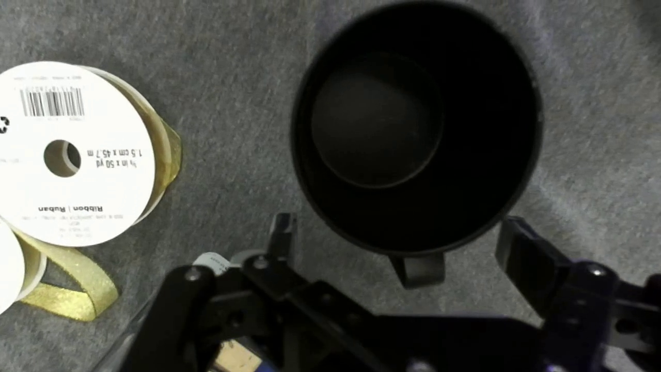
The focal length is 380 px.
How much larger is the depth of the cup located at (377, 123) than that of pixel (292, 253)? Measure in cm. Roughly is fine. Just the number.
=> 6
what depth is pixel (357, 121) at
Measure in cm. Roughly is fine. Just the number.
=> 19
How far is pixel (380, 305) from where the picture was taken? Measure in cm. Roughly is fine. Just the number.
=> 26
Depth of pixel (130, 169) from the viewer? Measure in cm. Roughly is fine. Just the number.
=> 21
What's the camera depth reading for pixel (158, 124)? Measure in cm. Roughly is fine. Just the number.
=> 22
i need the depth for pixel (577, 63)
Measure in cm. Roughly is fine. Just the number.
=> 23
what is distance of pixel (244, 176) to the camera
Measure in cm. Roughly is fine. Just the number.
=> 24
